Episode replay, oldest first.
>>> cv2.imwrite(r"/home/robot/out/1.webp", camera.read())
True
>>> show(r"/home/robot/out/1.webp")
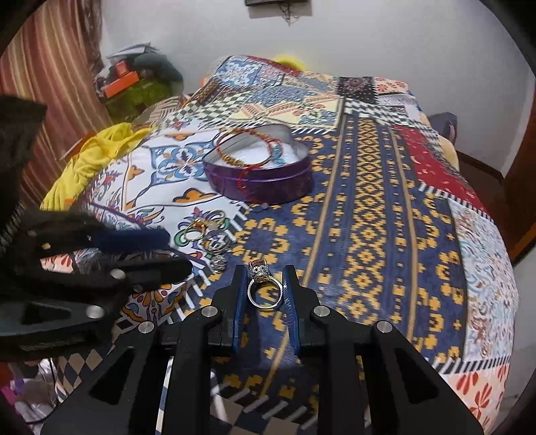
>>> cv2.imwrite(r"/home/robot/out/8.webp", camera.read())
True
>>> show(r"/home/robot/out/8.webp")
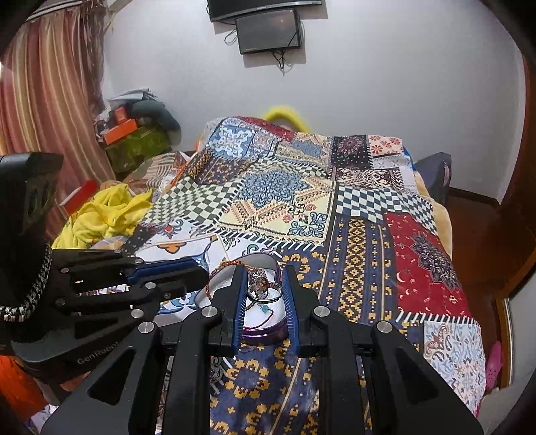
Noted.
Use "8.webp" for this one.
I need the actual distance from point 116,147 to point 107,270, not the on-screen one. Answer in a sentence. Measured point to point, point 116,147 and point 107,270 are 1691 millimetres apart.
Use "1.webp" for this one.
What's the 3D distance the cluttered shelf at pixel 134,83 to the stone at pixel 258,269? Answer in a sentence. In the real scene, the cluttered shelf at pixel 134,83 and the stone at pixel 258,269 are separated by 1707 millimetres, point to point.
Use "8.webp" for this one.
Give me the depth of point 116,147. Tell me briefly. Point 116,147 lies at roughly 1289 millimetres from the camera.
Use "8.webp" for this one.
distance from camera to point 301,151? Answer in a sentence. As far as I can tell, point 301,151 is 622 millimetres from the camera.
